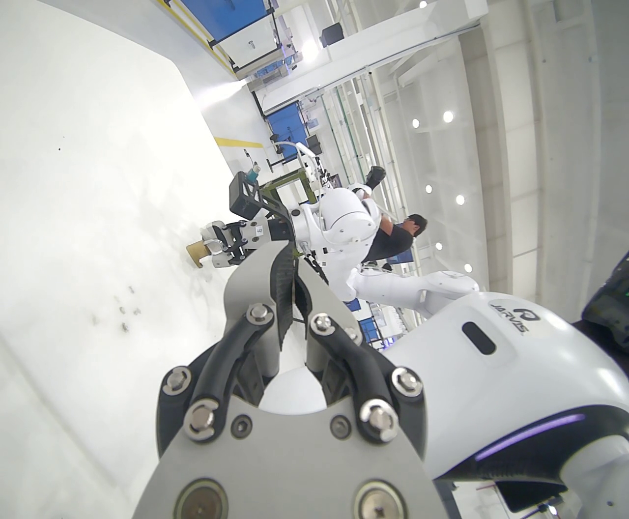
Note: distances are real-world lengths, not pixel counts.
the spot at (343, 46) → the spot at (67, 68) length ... 489.2cm
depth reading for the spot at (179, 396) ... 6.9cm
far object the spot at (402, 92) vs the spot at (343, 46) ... The spot at (402, 92)
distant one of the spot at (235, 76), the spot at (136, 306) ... The spot at (235, 76)
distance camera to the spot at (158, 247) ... 33.6cm
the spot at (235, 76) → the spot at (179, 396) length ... 591.7cm
